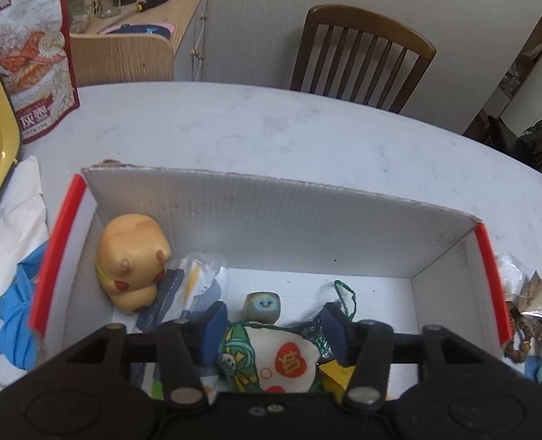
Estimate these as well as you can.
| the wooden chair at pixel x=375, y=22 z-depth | 27.8 in |
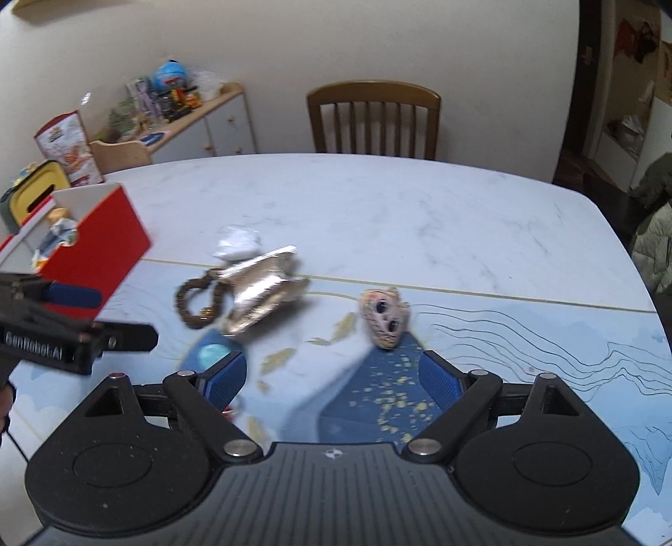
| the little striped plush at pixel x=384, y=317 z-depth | 10.0 in |
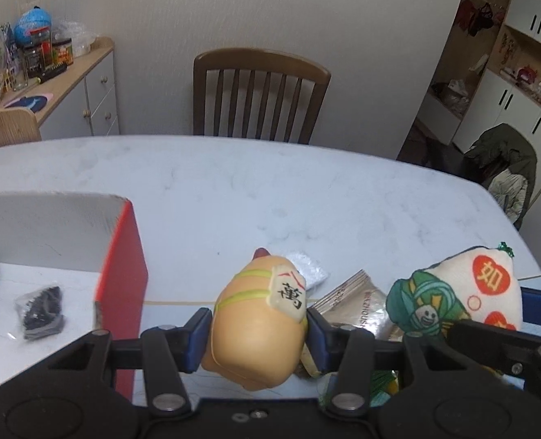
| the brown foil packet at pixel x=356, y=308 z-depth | 11.0 in |
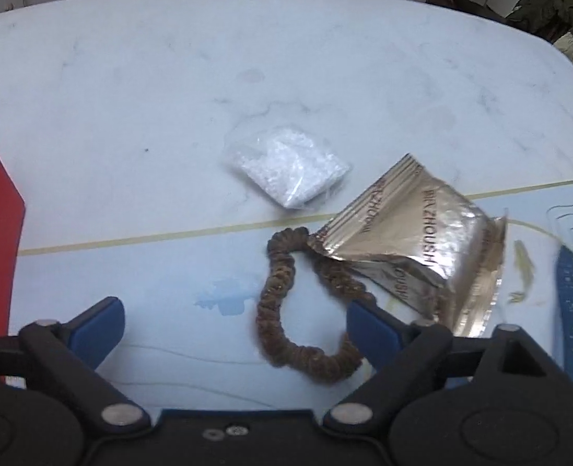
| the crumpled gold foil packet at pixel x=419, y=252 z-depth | 6.8 in |
